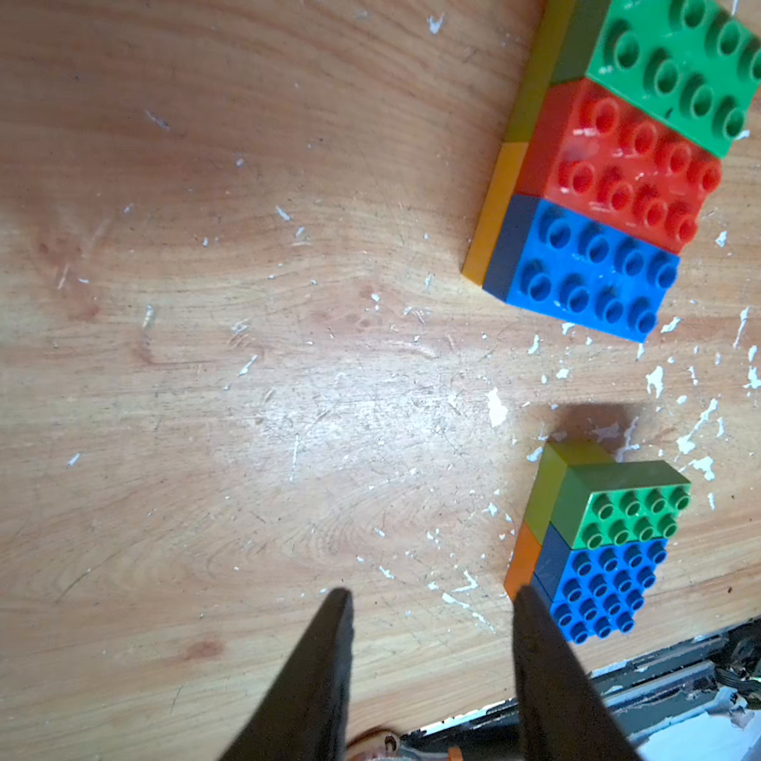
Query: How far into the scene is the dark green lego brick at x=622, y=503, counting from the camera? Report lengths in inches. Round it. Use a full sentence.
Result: The distance between the lens and the dark green lego brick at x=622, y=503 is 8in.
